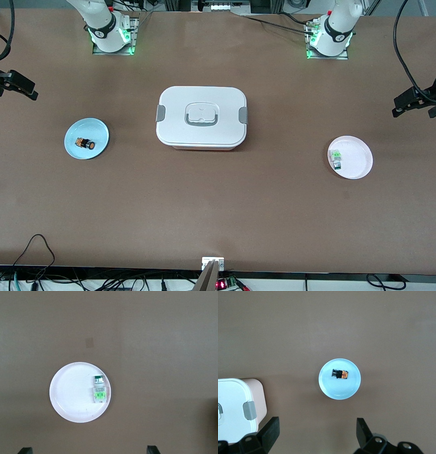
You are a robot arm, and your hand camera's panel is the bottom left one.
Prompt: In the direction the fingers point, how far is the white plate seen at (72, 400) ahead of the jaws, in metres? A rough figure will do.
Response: Something like 0.43 m.

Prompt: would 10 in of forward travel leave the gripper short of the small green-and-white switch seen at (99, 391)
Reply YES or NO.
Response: YES

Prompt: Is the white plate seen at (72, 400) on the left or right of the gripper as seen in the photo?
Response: That's left.

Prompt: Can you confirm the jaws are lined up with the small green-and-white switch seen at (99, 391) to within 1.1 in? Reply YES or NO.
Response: YES

